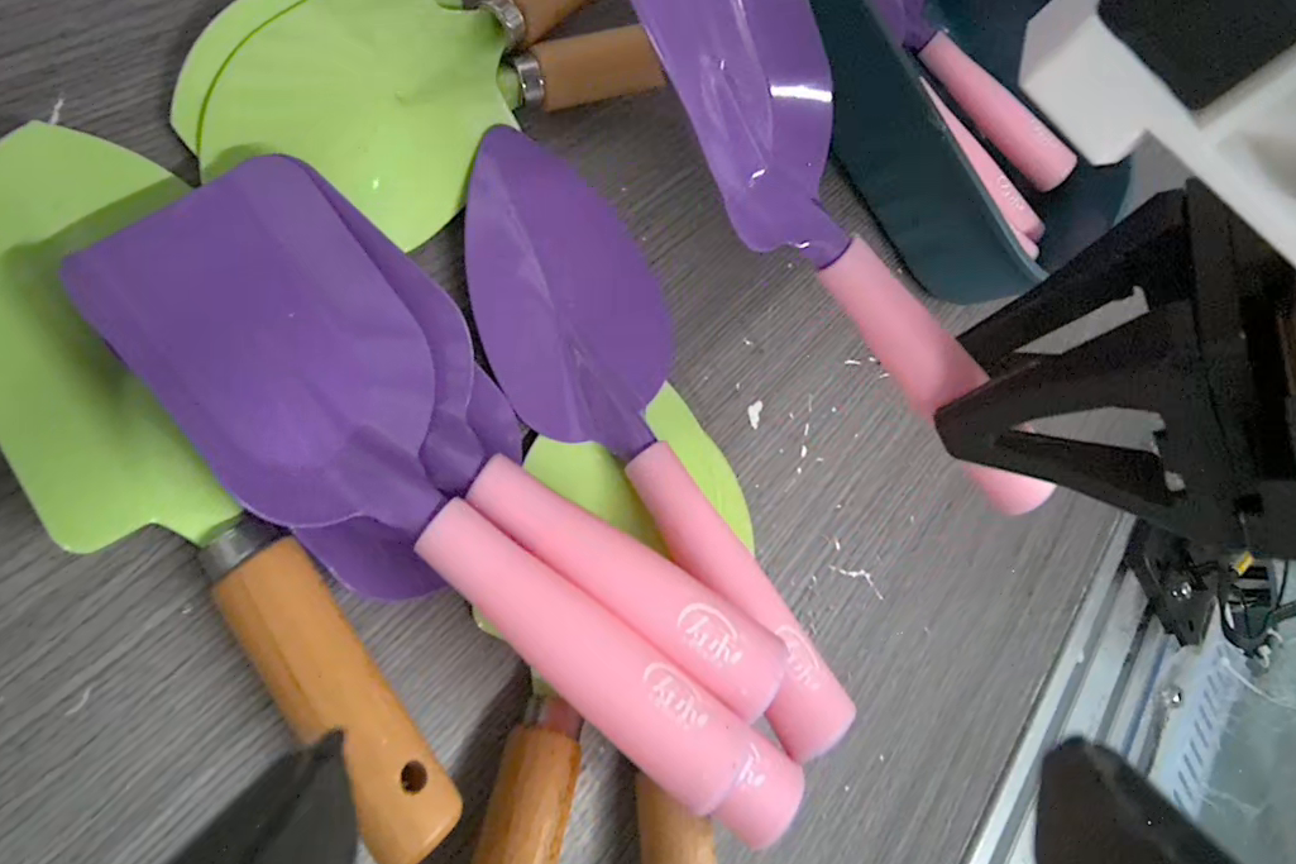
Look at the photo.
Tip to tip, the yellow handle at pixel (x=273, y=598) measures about 77 millimeters.
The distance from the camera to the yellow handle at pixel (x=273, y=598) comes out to 201 millimeters.
